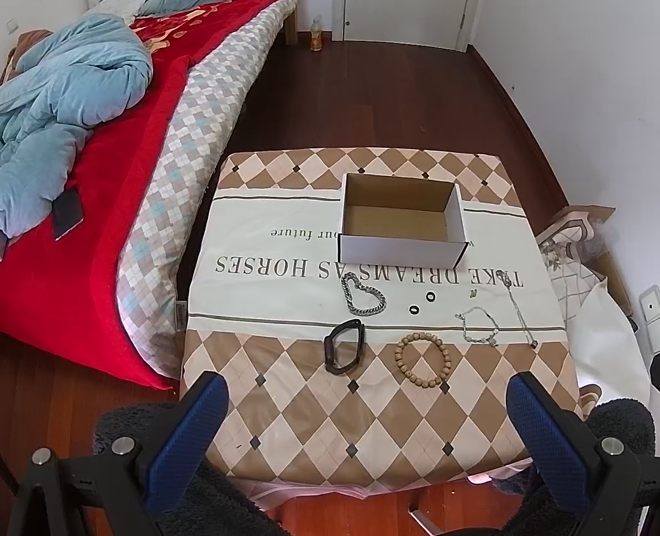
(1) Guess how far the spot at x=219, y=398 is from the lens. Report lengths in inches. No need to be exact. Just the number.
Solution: 4
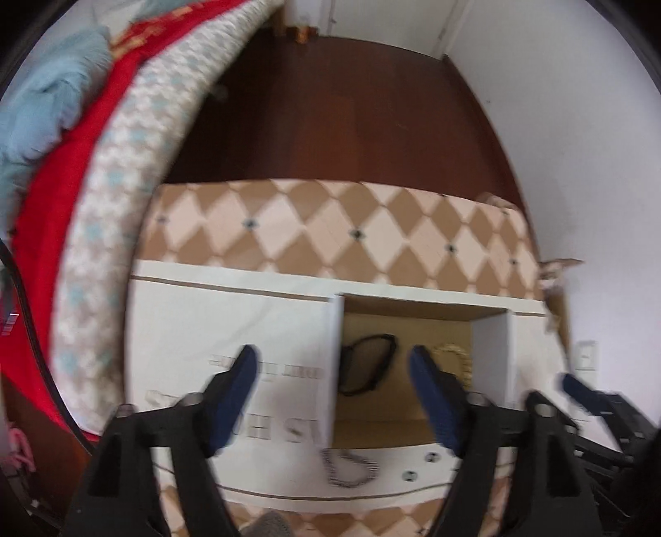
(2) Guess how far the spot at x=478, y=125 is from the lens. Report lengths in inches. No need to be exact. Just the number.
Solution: 42
